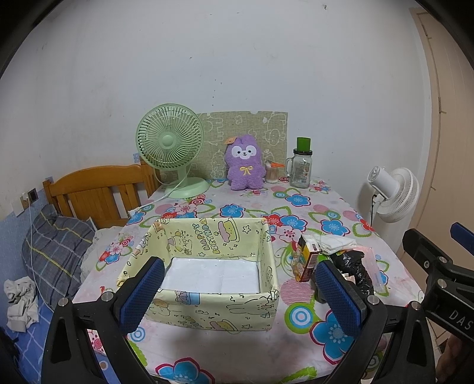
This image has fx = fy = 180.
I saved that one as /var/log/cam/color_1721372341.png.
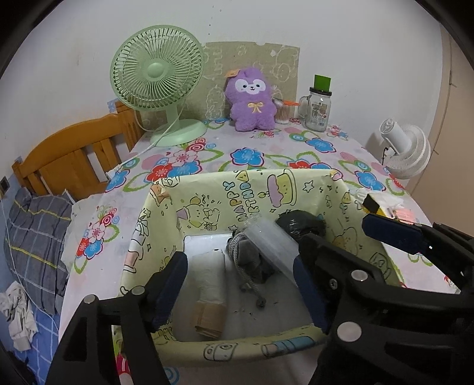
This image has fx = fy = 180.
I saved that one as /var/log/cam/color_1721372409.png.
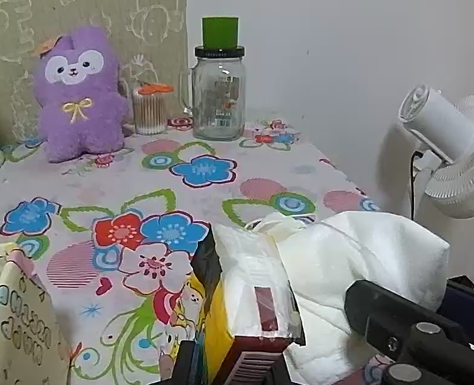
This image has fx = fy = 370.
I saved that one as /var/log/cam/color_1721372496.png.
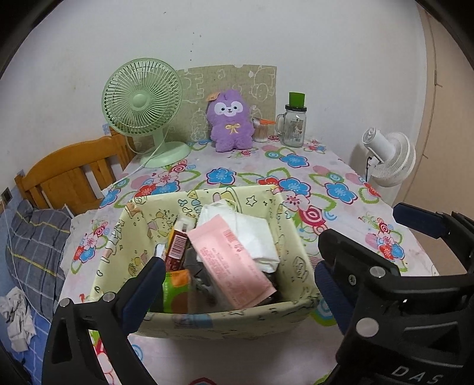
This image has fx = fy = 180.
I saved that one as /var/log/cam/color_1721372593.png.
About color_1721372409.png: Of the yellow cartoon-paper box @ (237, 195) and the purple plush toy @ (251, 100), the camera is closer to the yellow cartoon-paper box.
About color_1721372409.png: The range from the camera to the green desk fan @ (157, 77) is 10.9 in.
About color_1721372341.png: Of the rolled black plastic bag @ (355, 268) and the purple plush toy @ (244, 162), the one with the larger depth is the purple plush toy.
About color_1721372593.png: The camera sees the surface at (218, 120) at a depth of 20.4 in.
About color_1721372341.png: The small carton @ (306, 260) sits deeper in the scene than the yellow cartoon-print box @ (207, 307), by 3.4 in.
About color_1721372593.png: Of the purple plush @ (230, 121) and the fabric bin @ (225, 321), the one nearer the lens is the fabric bin.
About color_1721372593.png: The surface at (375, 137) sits 21.9 in from the camera.
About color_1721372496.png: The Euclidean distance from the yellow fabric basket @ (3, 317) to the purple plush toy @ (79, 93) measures 16.8 in.
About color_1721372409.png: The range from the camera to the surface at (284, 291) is 7.0 in.
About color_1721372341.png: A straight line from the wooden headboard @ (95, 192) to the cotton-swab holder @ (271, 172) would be 34.7 in long.
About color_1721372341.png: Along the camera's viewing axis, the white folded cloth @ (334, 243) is 11.7 in out.
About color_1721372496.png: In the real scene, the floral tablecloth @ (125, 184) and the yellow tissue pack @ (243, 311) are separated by 14.6 in, point to point.
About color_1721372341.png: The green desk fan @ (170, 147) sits 19.2 in from the camera.
